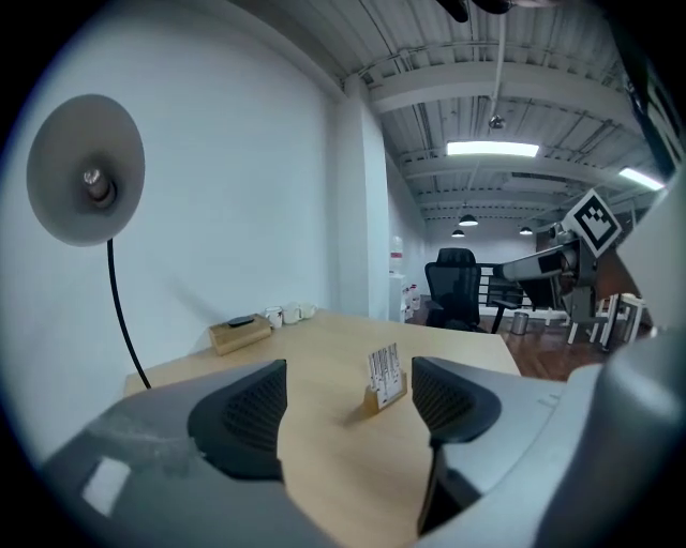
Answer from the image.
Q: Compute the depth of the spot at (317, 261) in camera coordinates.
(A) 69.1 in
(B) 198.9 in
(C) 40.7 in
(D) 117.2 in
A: C
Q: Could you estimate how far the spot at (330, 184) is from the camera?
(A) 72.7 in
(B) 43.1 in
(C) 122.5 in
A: B
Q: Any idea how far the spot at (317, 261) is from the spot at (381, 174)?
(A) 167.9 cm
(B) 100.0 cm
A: B
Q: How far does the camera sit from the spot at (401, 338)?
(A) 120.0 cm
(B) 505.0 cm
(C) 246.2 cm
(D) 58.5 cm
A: D
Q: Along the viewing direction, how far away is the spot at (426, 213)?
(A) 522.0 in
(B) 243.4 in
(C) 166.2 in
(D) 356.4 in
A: C
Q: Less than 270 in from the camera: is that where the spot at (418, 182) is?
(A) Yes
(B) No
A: A
